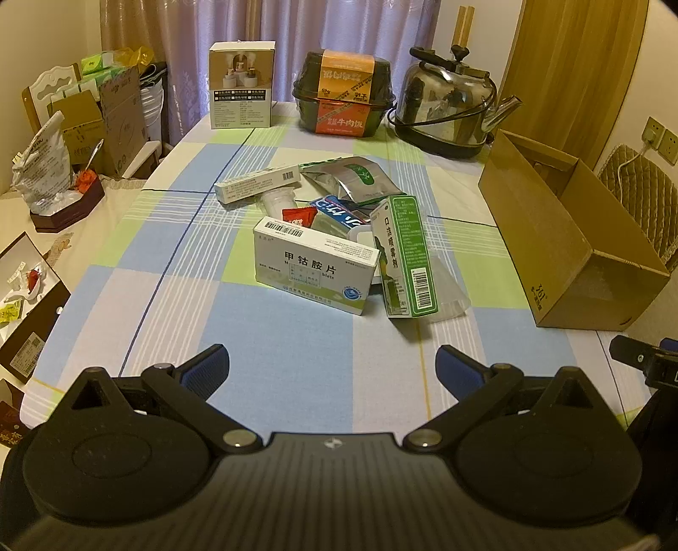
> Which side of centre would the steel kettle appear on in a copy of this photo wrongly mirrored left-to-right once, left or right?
Left.
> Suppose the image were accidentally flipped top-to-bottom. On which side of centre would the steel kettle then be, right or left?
Right.
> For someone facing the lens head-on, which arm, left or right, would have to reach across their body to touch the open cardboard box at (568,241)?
Right.
